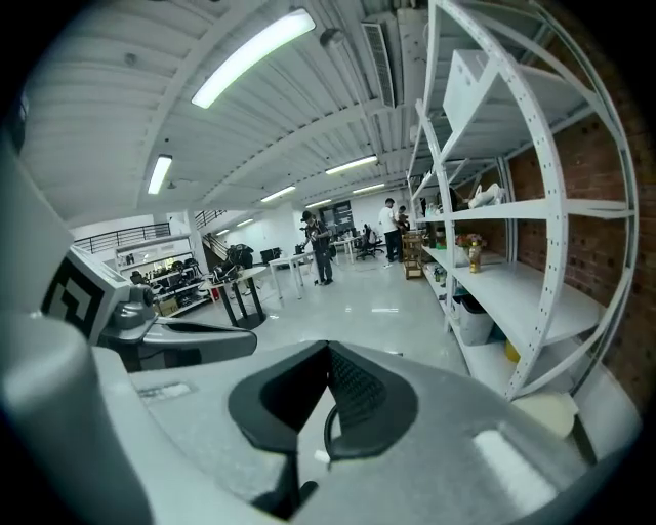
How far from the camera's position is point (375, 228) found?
5.036 metres

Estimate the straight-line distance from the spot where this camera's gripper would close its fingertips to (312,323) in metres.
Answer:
1.877

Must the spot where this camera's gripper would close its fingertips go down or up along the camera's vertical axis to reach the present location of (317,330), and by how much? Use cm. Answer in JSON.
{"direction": "down", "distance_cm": 68.8}

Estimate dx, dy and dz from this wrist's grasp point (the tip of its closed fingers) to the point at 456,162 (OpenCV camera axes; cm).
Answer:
(99.9, -86.6, 77.8)

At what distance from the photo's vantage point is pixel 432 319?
1387 millimetres

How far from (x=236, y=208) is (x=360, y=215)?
155.95 inches

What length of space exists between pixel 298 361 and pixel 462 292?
5.522 ft

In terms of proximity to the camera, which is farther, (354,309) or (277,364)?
(354,309)

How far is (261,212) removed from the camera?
483.3 cm

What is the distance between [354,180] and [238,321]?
5.086 m

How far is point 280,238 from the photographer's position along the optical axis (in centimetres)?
487.3

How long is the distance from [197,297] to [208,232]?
2.666m

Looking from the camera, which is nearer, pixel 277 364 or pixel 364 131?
pixel 277 364

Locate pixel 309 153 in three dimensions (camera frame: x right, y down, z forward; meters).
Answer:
(-0.477, -2.465, 2.949)

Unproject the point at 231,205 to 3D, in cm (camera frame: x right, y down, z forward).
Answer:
(-304.0, -182.9, 407.9)

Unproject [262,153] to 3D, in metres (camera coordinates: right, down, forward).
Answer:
(-1.281, -2.121, 2.412)

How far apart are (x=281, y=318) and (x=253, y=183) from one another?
3.607 meters

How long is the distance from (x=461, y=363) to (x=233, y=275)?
7.483 ft

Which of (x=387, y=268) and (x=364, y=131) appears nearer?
(x=364, y=131)

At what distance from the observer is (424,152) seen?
1.517 meters

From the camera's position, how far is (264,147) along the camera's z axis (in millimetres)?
2301

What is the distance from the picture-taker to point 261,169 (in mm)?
3089

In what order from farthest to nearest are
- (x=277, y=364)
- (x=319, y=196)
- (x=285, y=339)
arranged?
(x=319, y=196) → (x=285, y=339) → (x=277, y=364)

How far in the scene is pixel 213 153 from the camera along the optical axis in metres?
1.933

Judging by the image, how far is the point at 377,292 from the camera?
2364mm

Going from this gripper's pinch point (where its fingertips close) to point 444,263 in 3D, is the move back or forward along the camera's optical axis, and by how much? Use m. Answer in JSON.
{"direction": "forward", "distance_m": 1.129}

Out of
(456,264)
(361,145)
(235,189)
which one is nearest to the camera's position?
(456,264)
